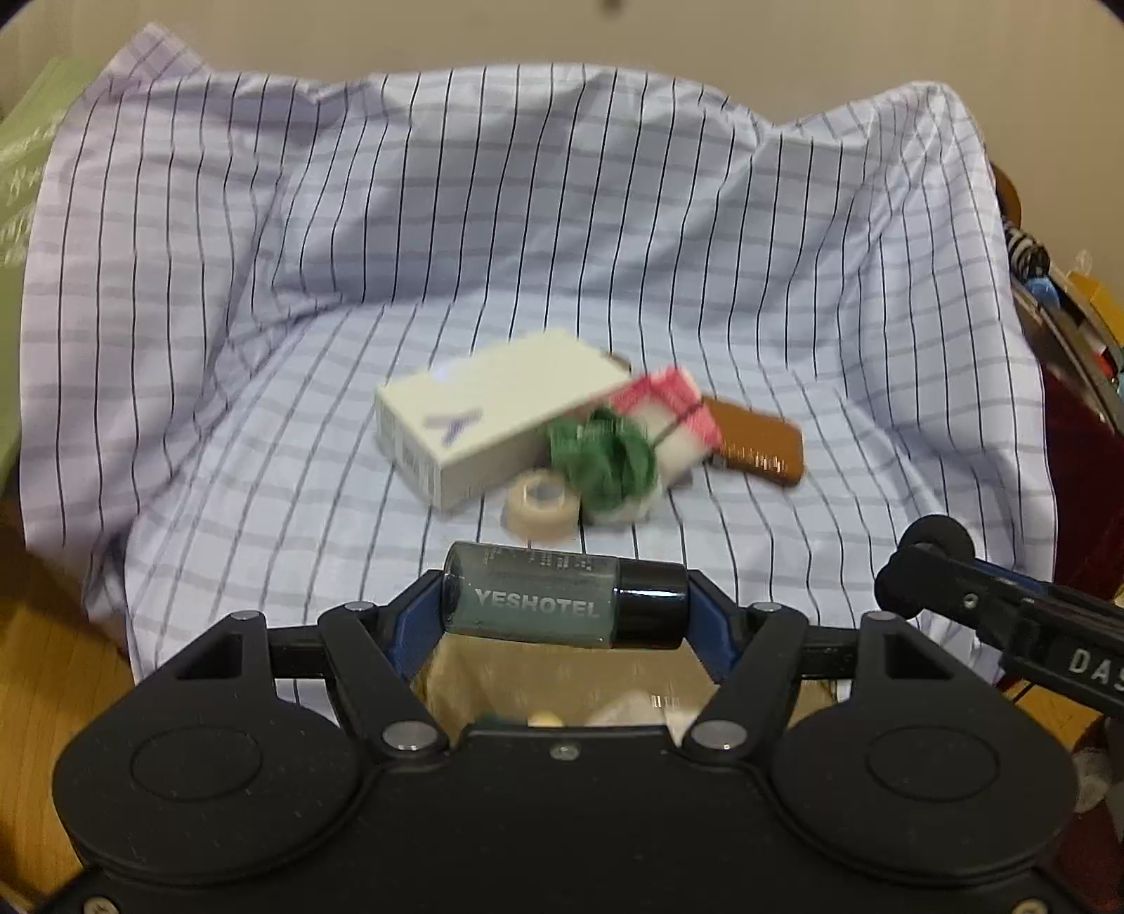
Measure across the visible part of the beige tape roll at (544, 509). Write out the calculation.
Actual span ≈ 4.7 cm
Edge pixels: (506, 500), (578, 511)
Apparent span = √((578 - 506)² + (511 - 500)²) = 73 px
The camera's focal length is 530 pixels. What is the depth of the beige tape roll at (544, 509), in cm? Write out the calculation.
Distance from the camera = focal length × actual span / apparent span = 530 × 4.7 / 73 = 34.1 cm
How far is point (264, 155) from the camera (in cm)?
43.2
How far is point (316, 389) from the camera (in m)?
0.418
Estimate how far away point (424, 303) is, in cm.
54.9
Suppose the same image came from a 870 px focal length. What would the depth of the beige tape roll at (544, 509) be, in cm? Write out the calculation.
Distance from the camera = focal length × actual span / apparent span = 870 × 4.7 / 73 = 56.0 cm
